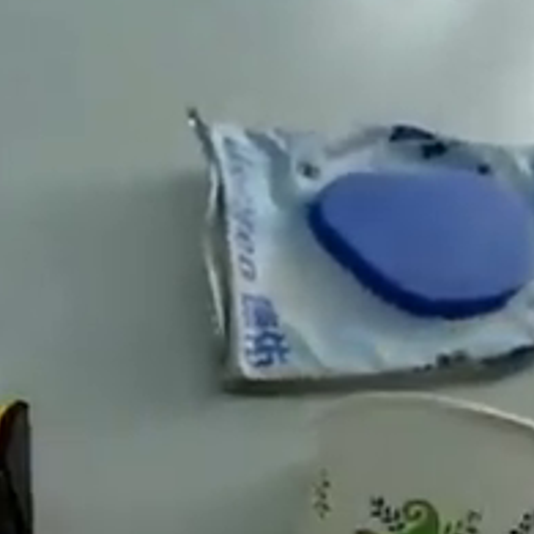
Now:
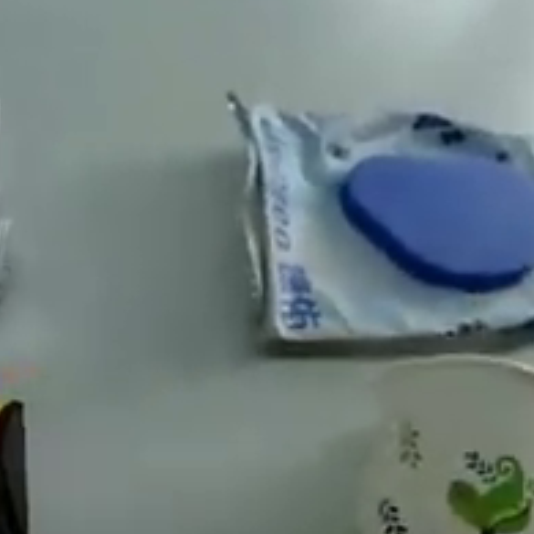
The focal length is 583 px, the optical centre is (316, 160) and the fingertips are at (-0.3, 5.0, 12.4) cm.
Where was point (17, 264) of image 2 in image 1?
out of view
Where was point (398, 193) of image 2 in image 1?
[373, 213]
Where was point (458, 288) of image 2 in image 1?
[437, 316]
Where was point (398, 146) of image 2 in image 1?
[375, 161]
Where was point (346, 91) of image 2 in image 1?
[321, 102]
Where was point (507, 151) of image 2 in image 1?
[489, 164]
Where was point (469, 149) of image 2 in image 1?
[450, 162]
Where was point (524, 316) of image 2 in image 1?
[508, 344]
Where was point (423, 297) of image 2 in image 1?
[398, 327]
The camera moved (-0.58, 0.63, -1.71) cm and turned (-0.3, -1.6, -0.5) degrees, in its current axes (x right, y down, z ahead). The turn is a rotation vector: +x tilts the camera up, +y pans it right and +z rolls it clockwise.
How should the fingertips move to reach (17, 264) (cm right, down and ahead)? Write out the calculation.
Same point in image 1: out of view, so can't triangulate
Depth ~ 18.8 cm
Right of the camera ~ -10.8 cm
Down from the camera ~ 3.8 cm
From the fingertips = (right, down, depth) - fingertips = (-10.8, 3.8, 18.8) - (-0.3, 5.0, 12.4) = (-10.5, -1.2, 6.4) cm
Is that point where the fingertips would close? no
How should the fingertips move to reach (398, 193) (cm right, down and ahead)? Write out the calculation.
Same point in image 1: (373, 213)
Lens distortion: small
With the camera's turn undone = (373, 213) rotated by (0.3, 1.6, 0.5) degrees = (389, 211)
Disparity in y = 211 - 193 = 18 px
Pixels from centre = 211 - 160 = 51 px
Depth = (focal length * move down - pixels from centre * move ahead) / disparity = (583 * 0.63 - 51 * (-1.71)) / 18 = (367.29 - (-87.21)) / 18 = 454.5 / 18 = 25.2 cm
Right of the camera = (x - centre x) * depth / focal length = (398 - 316) * 25.2 / 583 = 3.5 cm
Down from the camera = (y - centre y) * depth / focal length = (193 - 160) * 25.2 / 583 = 1.4 cm
From the fingertips = (right, down, depth) - fingertips = (3.5, 1.4, 25.2) - (-0.3, 5.0, 12.4) = (3.8, -3.6, 12.8) cm
Is that point where the fingertips would close? no
